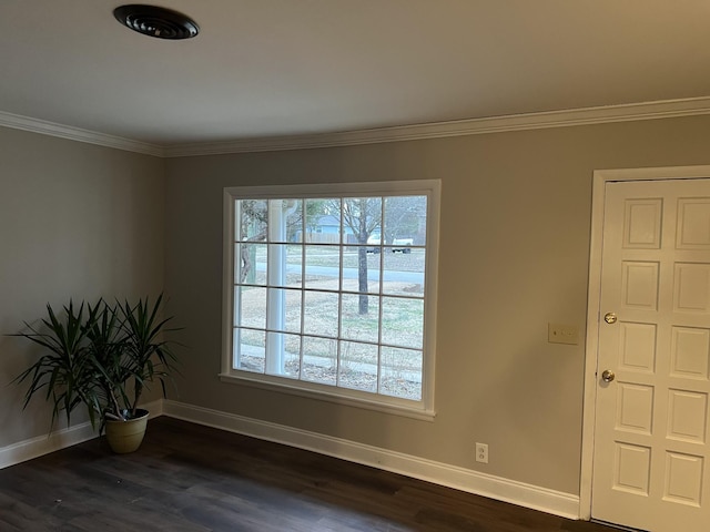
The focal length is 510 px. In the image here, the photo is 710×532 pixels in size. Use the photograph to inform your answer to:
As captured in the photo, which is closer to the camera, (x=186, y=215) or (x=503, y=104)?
(x=503, y=104)

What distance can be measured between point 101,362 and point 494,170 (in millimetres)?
2899

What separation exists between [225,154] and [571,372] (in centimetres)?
301

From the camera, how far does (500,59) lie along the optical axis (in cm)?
209

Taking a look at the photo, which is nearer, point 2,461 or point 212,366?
point 2,461

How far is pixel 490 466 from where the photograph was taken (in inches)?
124

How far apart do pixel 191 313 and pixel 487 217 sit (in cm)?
261

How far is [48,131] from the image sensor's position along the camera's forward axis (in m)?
3.52

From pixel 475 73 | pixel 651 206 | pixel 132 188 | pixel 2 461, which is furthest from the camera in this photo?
pixel 132 188

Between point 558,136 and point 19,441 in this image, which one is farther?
point 19,441

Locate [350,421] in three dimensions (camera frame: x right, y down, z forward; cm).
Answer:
(-4, 112, 363)

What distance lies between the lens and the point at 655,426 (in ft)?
8.96

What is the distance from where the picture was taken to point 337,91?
259 cm

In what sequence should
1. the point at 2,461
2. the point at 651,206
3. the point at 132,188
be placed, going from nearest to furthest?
1. the point at 651,206
2. the point at 2,461
3. the point at 132,188

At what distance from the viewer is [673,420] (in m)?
2.69

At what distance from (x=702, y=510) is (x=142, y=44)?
11.4 feet

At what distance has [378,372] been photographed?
140 inches

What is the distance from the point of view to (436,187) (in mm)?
3266

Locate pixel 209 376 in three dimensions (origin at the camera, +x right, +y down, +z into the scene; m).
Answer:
(-1.22, 0.93, 4.25)

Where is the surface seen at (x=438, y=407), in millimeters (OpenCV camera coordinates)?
(545, 921, 3301)

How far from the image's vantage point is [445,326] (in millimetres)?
3271

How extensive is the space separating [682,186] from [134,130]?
350cm

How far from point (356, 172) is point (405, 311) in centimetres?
103
